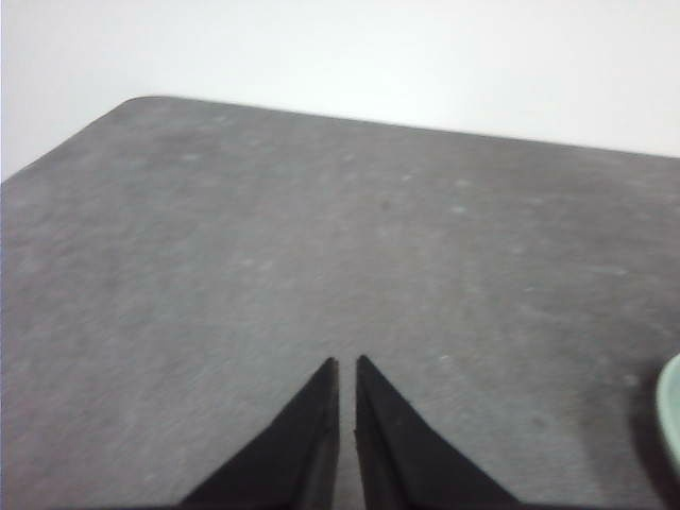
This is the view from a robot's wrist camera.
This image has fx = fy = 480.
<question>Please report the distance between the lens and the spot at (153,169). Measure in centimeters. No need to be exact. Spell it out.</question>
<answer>Forty-eight centimetres.</answer>
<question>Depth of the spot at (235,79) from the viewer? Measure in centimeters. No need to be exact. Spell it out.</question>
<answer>Sixty-seven centimetres.</answer>
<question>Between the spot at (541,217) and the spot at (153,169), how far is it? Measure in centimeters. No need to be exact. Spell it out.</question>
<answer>Forty centimetres.</answer>
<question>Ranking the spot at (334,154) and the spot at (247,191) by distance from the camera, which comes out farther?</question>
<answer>The spot at (334,154).</answer>
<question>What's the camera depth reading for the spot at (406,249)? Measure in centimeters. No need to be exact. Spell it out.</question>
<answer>Forty-one centimetres.</answer>
